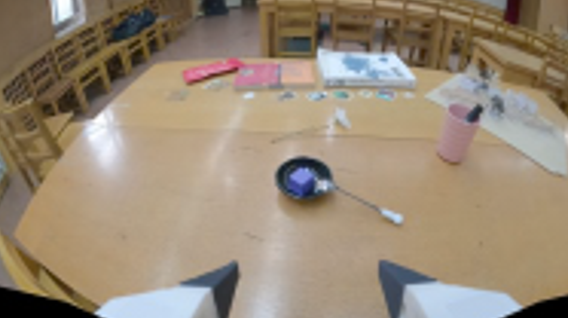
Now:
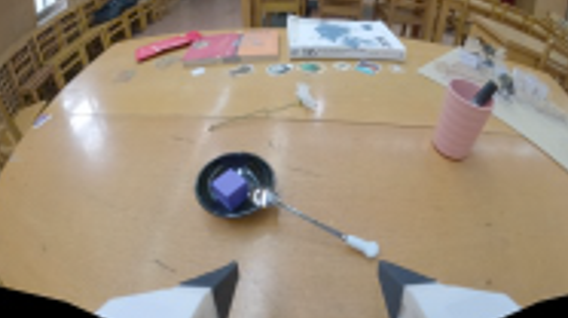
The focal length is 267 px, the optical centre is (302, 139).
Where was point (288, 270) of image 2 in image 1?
[343, 234]
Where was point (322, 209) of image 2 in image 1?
[361, 196]
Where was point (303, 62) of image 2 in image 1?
[335, 90]
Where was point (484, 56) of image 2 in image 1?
[480, 81]
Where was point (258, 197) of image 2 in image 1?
[319, 186]
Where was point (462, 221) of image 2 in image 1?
[458, 205]
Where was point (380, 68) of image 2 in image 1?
[395, 95]
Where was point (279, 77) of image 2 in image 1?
[318, 103]
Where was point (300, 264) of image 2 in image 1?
[350, 230]
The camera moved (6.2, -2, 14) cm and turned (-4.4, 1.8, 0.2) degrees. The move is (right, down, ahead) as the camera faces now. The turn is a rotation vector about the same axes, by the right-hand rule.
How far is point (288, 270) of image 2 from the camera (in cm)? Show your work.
Same point in image 1: (343, 234)
Lens distortion: too large to triangulate
Estimated depth ~ 24.6 cm
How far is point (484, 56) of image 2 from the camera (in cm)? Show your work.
Same point in image 1: (480, 81)
Lens distortion: too large to triangulate
Estimated depth ~ 61.4 cm
